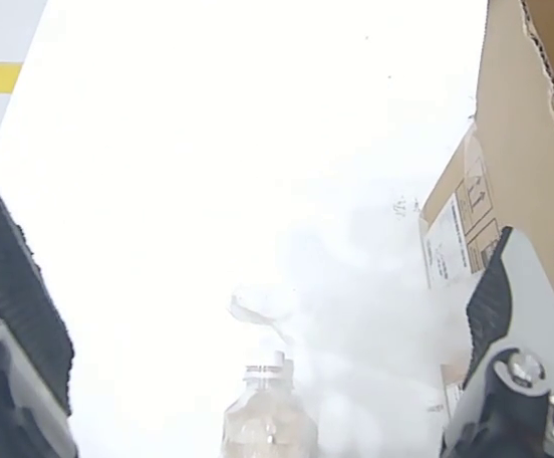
How much depth separates pixel [543, 16] from pixel [91, 12], in millimeters?
283 mm.
Find the depth of pixel [403, 270]. In millimeters, please.
409 mm.
How far is pixel [434, 41] from me, looking through this camera, in millimeters?
487 mm.
Now determine: pixel [478, 165] or pixel [417, 203], which is farther from the camera?
Pixel [417, 203].
